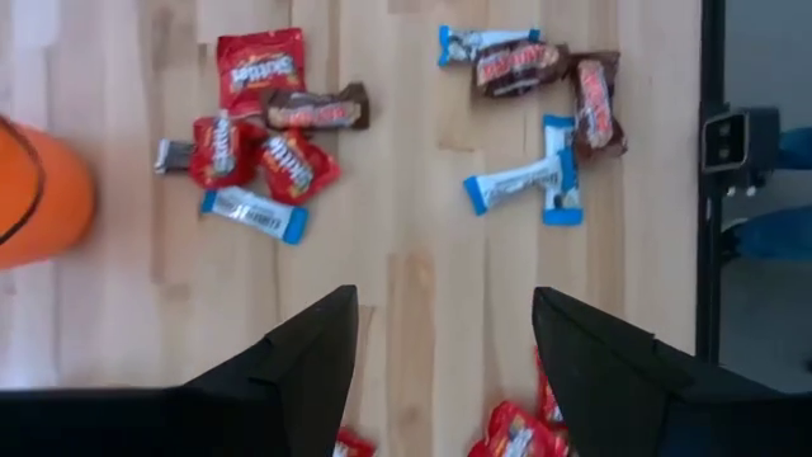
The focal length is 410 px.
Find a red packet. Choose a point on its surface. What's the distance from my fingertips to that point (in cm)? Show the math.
Where the fingertips would meet: pixel (447, 304), depth ≈ 11.0 cm
Red packet: pixel (260, 57), depth ≈ 36.4 cm
Ahead = object depth − fingertip depth = 36.4 − 11.0 = 25.4 cm
Right of the fingertips ≈ -14.3 cm
Down from the fingertips ≈ -17.5 cm
Distance = √(ahead² + right² + down²) = √(25.4² + (-14.3)² + (-17.5)²) = 34.0 cm
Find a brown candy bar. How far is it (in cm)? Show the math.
Location: (297, 109)
Edge pixels: (264, 105), (368, 105)
Apparent size = 368 − 264 = 104 px
Actual size ≈ 9.0 cm
Depth = focal length × actual size / apparent size = 410 × 9.0 / 104 = 35.5 cm
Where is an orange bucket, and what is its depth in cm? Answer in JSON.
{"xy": [46, 183], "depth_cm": 30.4}
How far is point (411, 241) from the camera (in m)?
0.371
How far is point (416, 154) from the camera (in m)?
0.369
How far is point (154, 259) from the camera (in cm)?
38.0
